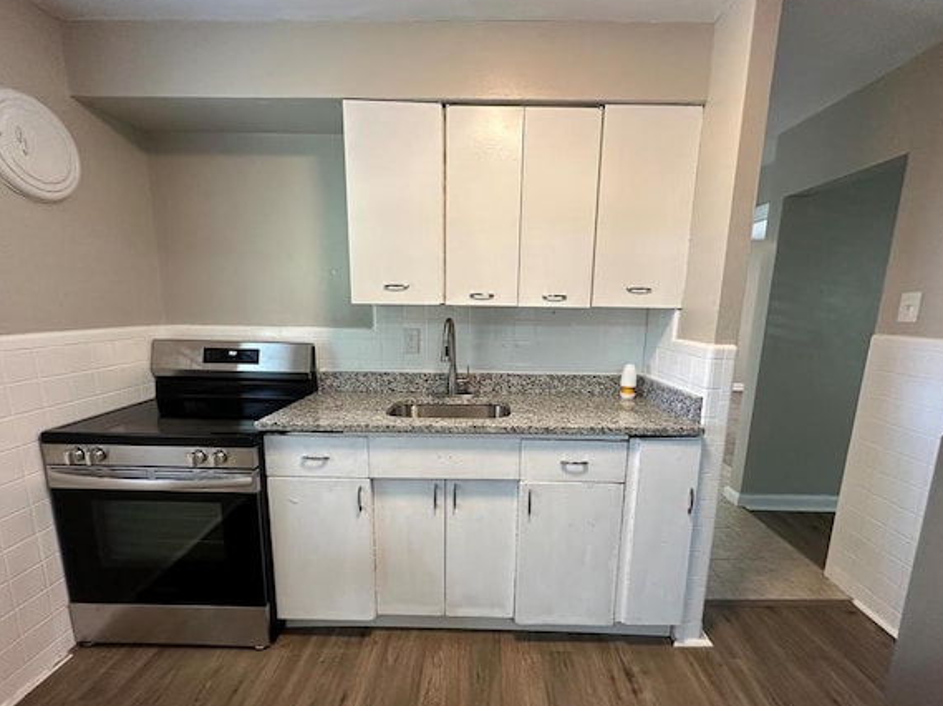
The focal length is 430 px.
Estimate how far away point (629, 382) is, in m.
1.993
